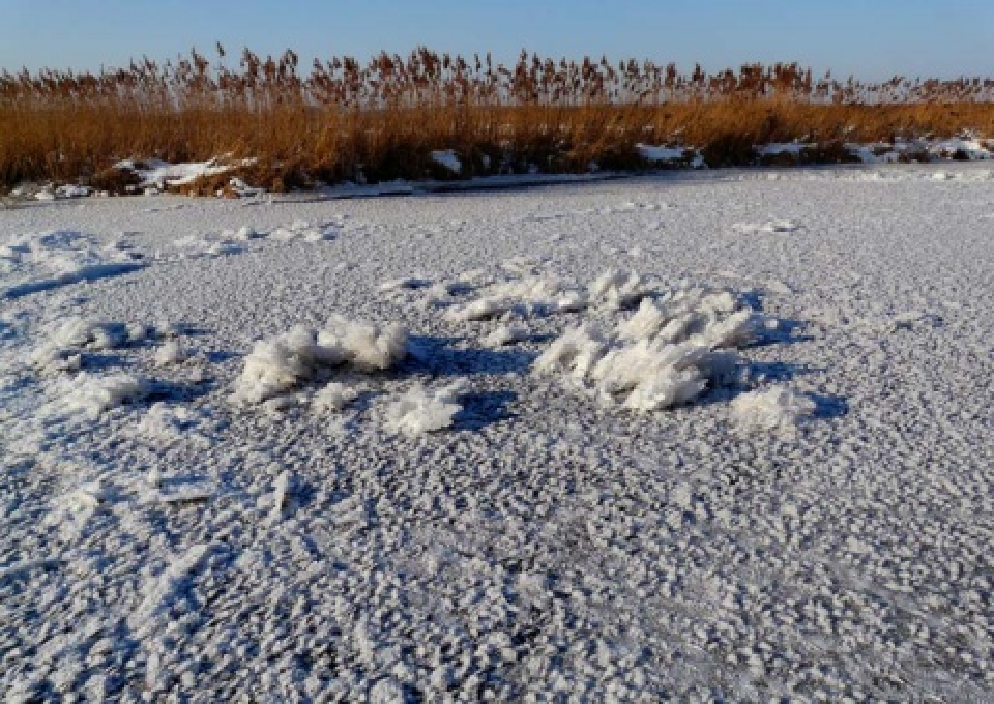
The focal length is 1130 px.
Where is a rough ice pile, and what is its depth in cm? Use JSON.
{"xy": [657, 350], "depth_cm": 443.0}
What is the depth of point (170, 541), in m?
3.419
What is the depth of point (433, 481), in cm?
371.8
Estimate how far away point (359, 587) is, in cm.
322.6
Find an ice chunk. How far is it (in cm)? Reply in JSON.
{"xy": [315, 355], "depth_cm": 450.0}
